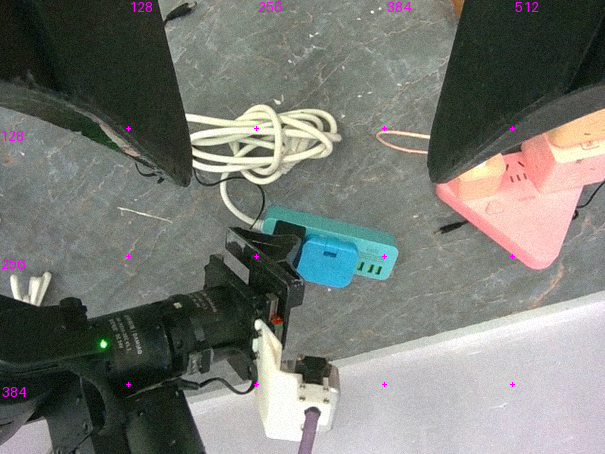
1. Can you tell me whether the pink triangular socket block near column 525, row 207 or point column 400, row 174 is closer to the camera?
the pink triangular socket block near column 525, row 207
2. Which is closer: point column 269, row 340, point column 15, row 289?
point column 269, row 340
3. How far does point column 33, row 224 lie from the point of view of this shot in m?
roughly 0.529 metres
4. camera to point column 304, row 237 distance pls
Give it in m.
roughly 0.459 metres
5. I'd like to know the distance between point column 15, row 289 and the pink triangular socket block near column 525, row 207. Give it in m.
roughly 0.610 metres
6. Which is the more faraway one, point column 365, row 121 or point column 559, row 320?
point column 559, row 320
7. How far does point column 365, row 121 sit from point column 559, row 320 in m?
roughly 0.367 metres
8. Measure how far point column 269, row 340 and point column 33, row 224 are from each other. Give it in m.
roughly 0.415 metres
